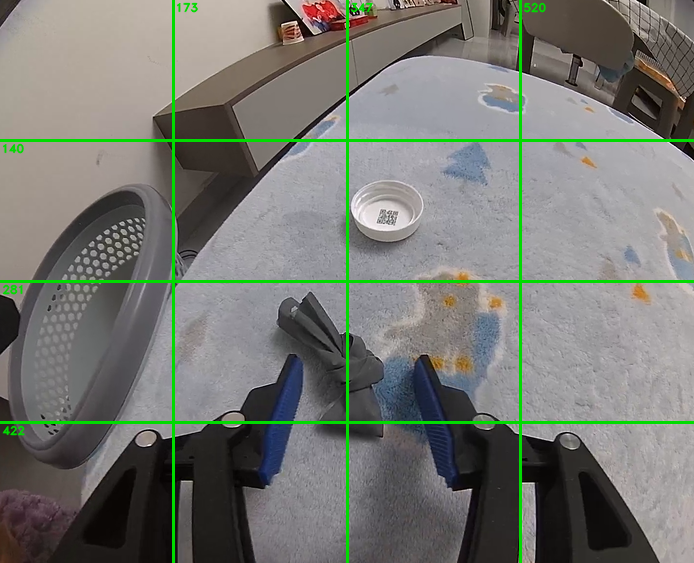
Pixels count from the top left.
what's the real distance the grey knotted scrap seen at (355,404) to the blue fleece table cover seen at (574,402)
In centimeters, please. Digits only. 10
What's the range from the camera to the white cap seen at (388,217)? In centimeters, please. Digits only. 17
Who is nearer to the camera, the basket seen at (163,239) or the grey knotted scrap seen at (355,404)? grey knotted scrap
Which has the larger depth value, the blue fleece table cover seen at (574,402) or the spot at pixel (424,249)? spot at pixel (424,249)
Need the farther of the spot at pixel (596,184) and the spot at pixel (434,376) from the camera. spot at pixel (596,184)
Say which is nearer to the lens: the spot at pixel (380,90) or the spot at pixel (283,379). spot at pixel (283,379)
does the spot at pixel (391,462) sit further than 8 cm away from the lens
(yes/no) Yes.
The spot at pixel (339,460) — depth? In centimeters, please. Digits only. 11
